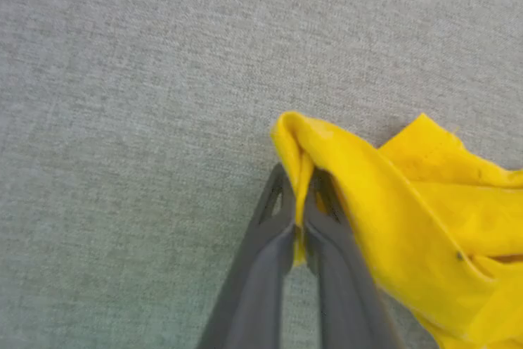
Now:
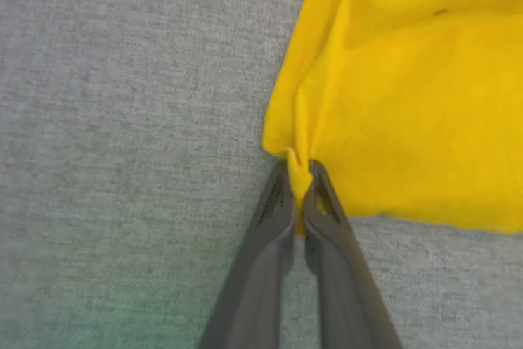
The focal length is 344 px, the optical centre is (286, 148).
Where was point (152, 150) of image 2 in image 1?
out of view
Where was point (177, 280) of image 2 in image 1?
[175, 19]
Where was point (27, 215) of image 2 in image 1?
out of view
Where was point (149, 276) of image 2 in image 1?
[155, 13]
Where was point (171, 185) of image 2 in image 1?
out of view
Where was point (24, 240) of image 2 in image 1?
out of view
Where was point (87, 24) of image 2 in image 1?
out of view
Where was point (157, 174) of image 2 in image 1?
out of view
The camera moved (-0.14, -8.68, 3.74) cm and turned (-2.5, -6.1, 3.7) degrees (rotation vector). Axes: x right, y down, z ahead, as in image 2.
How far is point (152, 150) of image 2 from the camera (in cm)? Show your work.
Same point in image 1: out of view, so can't triangulate
Estimated depth ≈ 9.7 cm
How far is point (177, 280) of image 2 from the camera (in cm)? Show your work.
Same point in image 1: (175, 19)
Lens distortion: small
Without the rotation = (175, 19) rotated by (2.5, 6.1, -3.7) degrees = (204, 12)
Parallax in y = 12 − 280 = -268 px
Pixels from centre = 12 − 148 = -136 px
Depth = (focal length × move down − pixels from centre × move ahead) ÷ parallax = (344 × (-8.68) − (-136) × 3.74) ÷ (-268) = (-2985.92 − (-508.64)) ÷ (-268) = -2477.28 ÷ (-268) = 9.2 cm
